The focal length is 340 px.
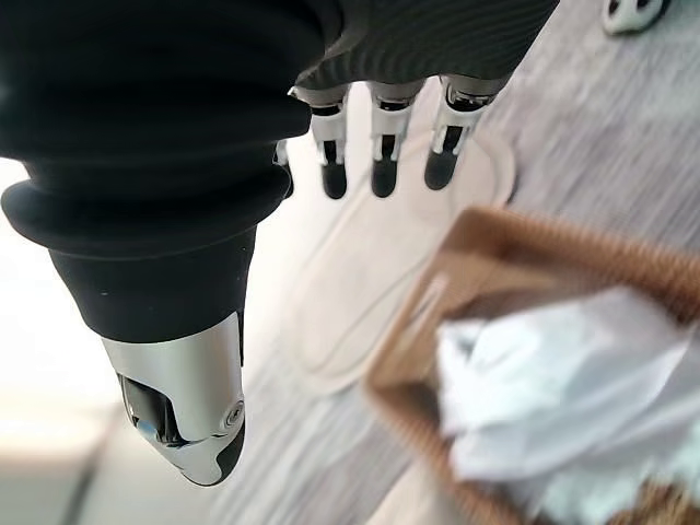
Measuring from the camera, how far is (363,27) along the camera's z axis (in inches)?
2.93

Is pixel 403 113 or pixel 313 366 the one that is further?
pixel 313 366

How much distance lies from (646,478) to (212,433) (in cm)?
38.2

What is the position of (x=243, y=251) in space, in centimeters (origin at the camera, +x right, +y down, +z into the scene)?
(-1.8, -0.6, 6.7)

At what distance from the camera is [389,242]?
0.81m

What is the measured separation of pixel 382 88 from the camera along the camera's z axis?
0.11 m

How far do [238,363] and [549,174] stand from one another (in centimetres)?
66.9

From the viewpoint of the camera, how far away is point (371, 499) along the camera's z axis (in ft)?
2.01

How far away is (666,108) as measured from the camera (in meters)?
0.50

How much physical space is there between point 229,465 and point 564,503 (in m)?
0.34

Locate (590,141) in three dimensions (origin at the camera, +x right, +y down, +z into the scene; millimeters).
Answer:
(415, -224, 560)

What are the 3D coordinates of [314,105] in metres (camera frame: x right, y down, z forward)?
(-0.007, -0.056, 0.111)

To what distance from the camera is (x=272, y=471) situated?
819mm

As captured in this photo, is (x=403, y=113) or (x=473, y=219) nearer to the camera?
(x=403, y=113)

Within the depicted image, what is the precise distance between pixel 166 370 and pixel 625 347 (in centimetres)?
37.9

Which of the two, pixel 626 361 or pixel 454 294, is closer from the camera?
pixel 626 361

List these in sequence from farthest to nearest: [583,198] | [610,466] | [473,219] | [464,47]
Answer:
[583,198]
[473,219]
[610,466]
[464,47]

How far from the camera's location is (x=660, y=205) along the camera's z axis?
463 millimetres

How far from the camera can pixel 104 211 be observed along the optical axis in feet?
0.17

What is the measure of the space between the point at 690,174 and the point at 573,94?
0.819ft

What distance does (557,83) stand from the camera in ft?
2.10

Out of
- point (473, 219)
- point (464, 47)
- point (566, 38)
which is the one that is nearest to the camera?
point (464, 47)

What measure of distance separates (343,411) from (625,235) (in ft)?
1.88
